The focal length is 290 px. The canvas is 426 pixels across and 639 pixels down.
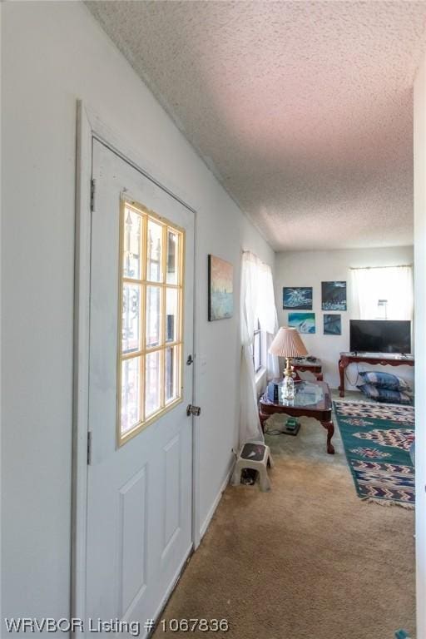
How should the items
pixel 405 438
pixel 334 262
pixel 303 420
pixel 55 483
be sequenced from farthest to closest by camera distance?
pixel 334 262, pixel 303 420, pixel 405 438, pixel 55 483

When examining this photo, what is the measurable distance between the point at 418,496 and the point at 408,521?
1.13m

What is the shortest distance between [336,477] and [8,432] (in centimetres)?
266

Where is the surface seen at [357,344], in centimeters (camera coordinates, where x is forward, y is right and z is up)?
(488, 240, -42)

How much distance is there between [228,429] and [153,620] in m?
1.31

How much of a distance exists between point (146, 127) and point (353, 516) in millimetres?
2661

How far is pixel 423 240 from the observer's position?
3.74 ft

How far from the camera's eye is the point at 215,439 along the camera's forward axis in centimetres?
216

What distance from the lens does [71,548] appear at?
0.85 metres

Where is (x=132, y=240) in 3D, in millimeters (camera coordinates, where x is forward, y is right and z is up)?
(1161, -318, 315)

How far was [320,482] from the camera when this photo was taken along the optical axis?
2.45 m

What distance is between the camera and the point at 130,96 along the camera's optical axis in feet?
3.67

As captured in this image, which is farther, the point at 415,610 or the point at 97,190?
the point at 415,610

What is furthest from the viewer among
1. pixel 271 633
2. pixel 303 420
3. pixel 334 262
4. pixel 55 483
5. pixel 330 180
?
pixel 334 262

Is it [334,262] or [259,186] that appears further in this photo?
[334,262]

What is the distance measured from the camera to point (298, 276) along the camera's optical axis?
5.25 metres

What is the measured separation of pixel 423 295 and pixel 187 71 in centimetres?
127

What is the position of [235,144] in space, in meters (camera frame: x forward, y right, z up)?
(1.72, 0.13, 1.03)

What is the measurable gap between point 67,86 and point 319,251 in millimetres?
4945

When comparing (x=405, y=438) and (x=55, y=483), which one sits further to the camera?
(x=405, y=438)

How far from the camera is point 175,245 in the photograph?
1521 mm

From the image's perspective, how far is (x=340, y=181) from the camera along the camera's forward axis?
2.28 m

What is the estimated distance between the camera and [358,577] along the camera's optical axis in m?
1.59
